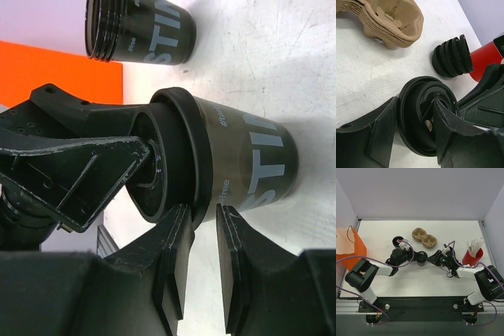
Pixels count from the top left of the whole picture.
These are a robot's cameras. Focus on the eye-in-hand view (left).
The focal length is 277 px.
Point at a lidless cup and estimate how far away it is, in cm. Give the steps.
Location: (145, 27)
Opposite edges: (84, 32), (196, 32)
Apparent span = 196 − 84 = 112 px
Actual span ≈ 12.3 cm
Distance from the camera = focal length × actual span / apparent span = 277 × 12.3 / 112 = 30.4 cm
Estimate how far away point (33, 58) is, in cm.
48.0
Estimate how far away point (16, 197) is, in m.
0.214
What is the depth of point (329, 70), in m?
0.183
